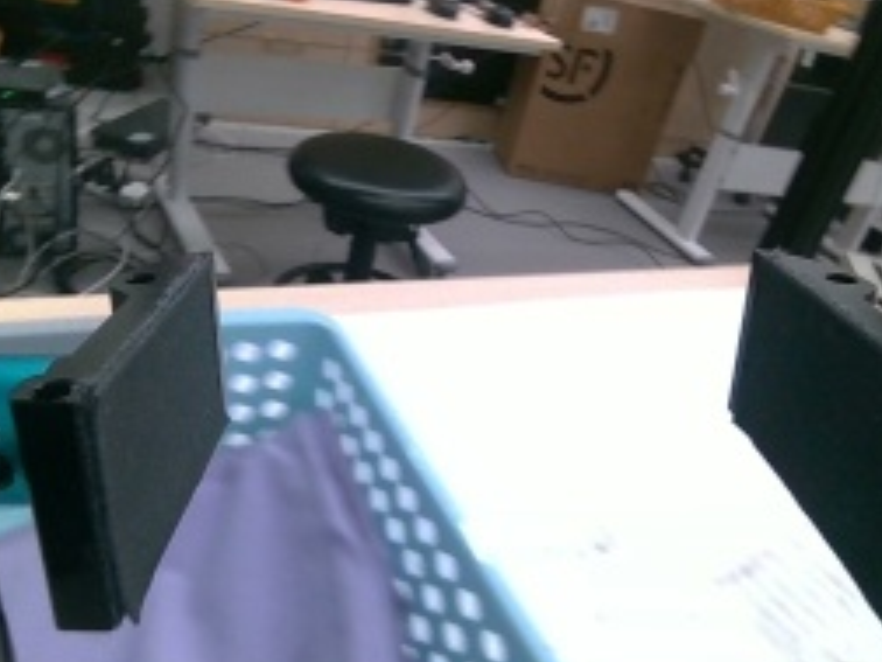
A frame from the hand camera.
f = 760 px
<question>Not the length, the width: how wide is the cardboard box near (586, 113)?</question>
<answer>Approximately 0.6 m</answer>
<question>Depth to the cardboard box near (586, 113), please.</question>
<answer>Approximately 2.7 m</answer>
<question>Q: distance between the purple fabric near (267, 635) and the cardboard box near (586, 113)?</question>
<answer>Approximately 2.6 m</answer>
